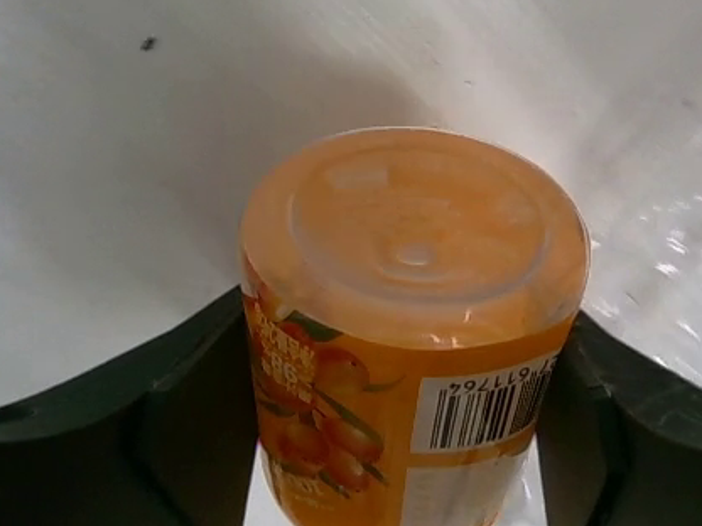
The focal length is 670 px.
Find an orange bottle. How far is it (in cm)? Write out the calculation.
Location: (415, 258)
Endpoints: (244, 305), (536, 409)
Span in the image = sqrt((536 - 244)**2 + (409 - 305)**2) = 310 px
Actual span ~ 5.1 cm
Depth = focal length * actual span / span in the image = 670 * 5.1 / 310 = 11.0 cm
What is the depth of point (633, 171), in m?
0.20
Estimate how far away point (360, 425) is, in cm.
10.1
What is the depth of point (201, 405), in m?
0.10
